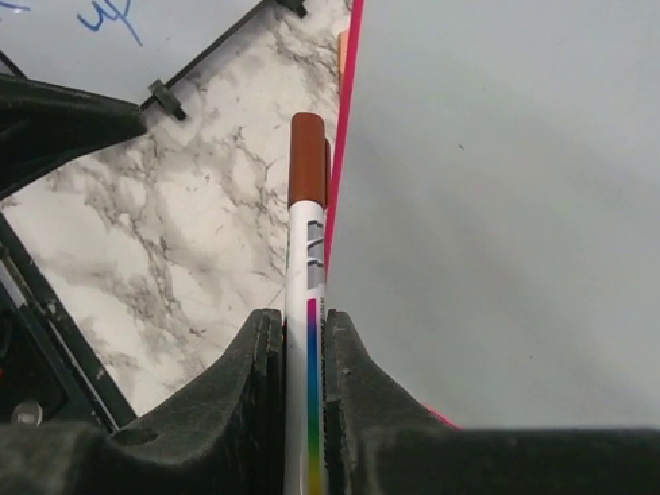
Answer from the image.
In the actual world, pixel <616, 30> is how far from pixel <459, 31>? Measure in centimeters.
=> 6.1 cm
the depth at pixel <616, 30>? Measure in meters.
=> 0.204 m
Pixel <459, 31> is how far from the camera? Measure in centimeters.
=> 24.0 cm
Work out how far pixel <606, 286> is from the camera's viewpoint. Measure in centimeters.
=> 24.9 cm
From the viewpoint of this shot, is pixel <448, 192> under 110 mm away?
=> no
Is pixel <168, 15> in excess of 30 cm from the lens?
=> yes
